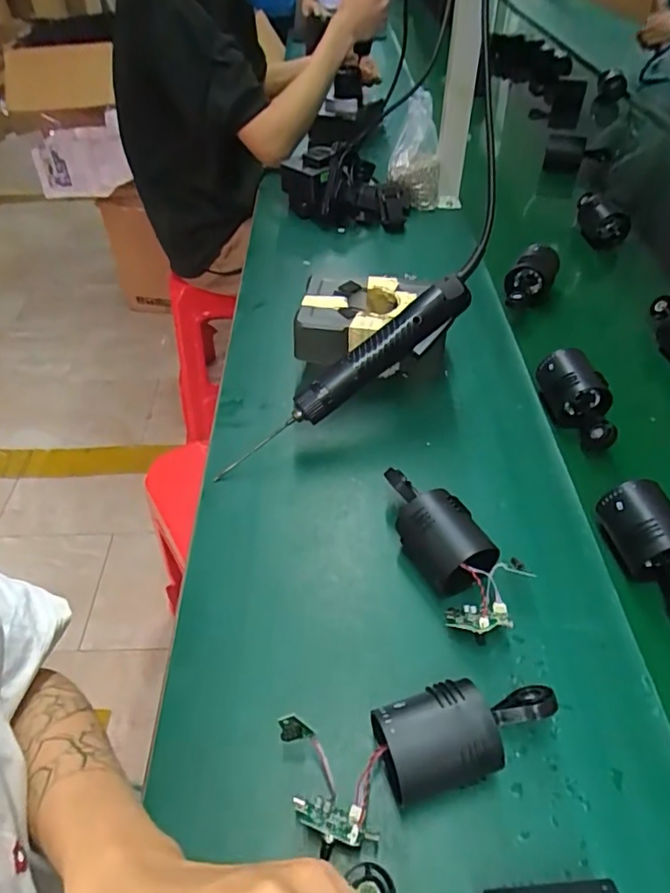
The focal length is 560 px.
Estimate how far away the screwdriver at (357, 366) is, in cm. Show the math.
Opposite edges: (215, 481), (461, 281)
True size parallel to the image plane: about 30.2 cm
Size in the image = sqrt((461 - 215)^2 + (481 - 281)^2) = 317 px
Distance from the camera = focal length * true size / size in the image = 560 * 30.2 / 317 = 53.4 cm
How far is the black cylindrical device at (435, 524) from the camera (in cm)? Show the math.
Opposite edges: (385, 472), (471, 585)
True size parallel to the image plane: about 11.5 cm
Size in the image = sqrt((471 - 385)^2 + (585 - 472)^2) = 142 px
Distance from the camera = focal length * true size / size in the image = 560 * 11.5 / 142 = 45.4 cm
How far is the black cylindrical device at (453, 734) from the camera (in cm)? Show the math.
Opposite edges: (382, 759), (555, 698)
True size parallel to the image plane: about 11.4 cm
Size in the image = sqrt((555 - 382)^2 + (759 - 698)^2) = 183 px
Distance from the camera = focal length * true size / size in the image = 560 * 11.4 / 183 = 34.9 cm
